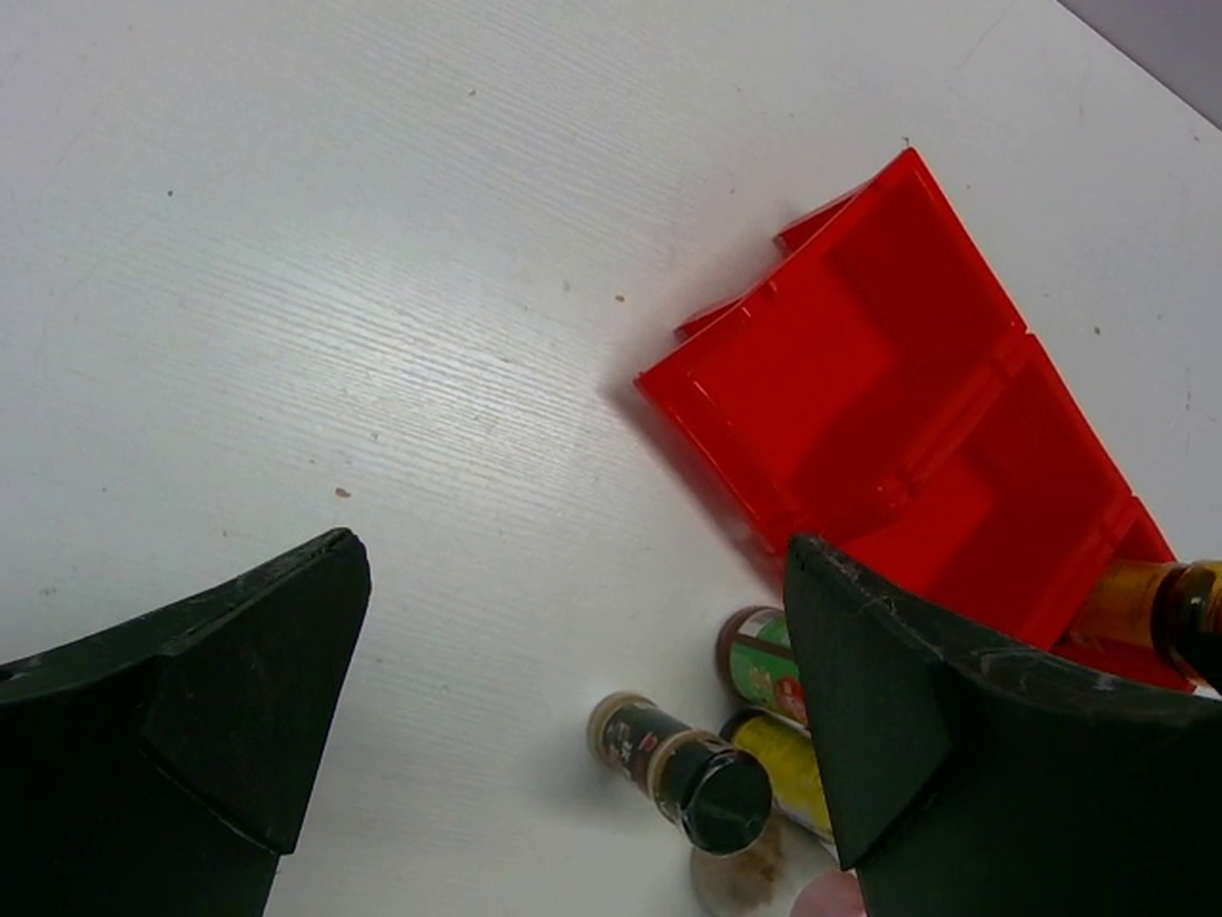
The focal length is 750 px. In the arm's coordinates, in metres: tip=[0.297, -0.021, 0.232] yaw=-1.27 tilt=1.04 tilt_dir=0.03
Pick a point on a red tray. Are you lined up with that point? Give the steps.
Red tray: at (875, 405)
Spot straight below the gripper: (399, 542)
Gap right in the picture ≈ 0.253 m
Gap up in the picture ≈ 0.076 m
Picture right, in the arm's axes = (cos(yaw), sin(yaw)) = (cos(-1.27), sin(-1.27)) = (0.296, -0.955)
Picture up, in the arm's axes = (-sin(yaw), cos(yaw)) = (0.955, 0.296)
Move = gap right × picture right + gap up × picture up = 0.253 × (0.296, -0.955) + 0.076 × (0.955, 0.296) = (0.147, -0.219) m
Goal = tip + move = (0.297, -0.021) + (0.147, -0.219) = (0.444, -0.240) m
Distance to move = √(0.147² + (-0.219)²) = 0.264 m
Lined up (within 0.02 m)? 0.264 ≥ 0.02, so no
